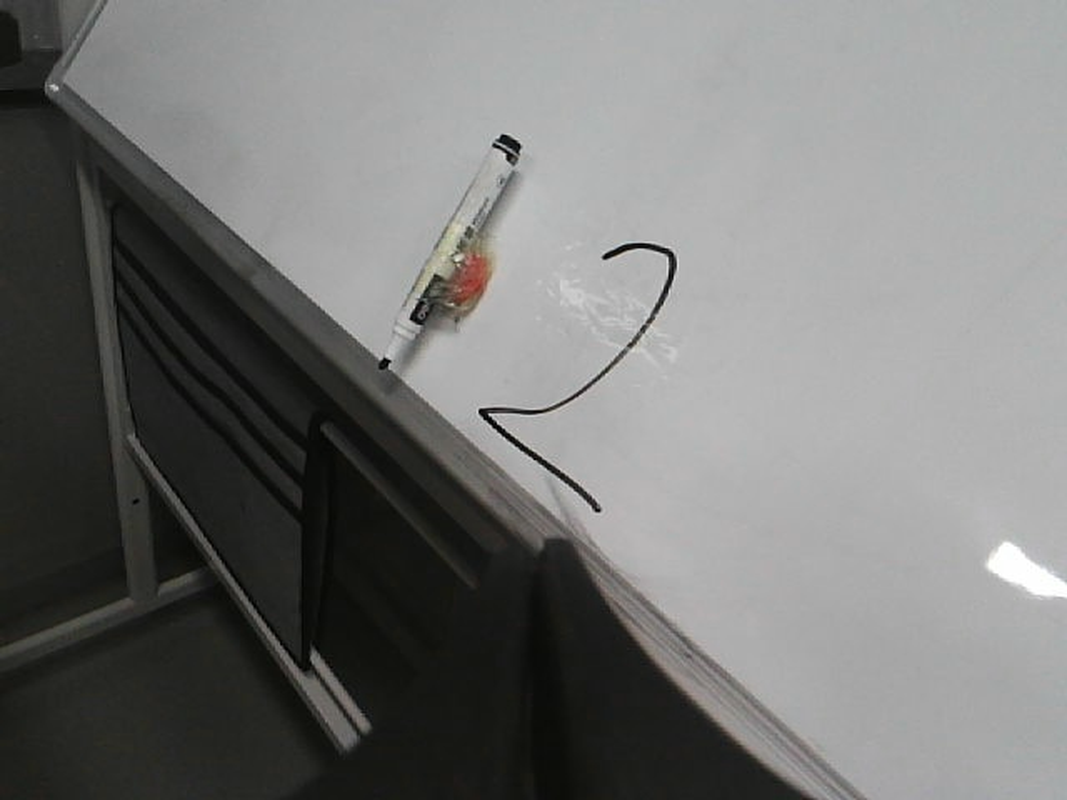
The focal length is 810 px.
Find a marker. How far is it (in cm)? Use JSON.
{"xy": [460, 232], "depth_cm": 42.3}
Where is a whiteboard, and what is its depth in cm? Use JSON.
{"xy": [824, 457], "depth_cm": 32.2}
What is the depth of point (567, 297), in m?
0.405
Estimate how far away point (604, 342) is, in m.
0.388
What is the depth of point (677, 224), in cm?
38.2
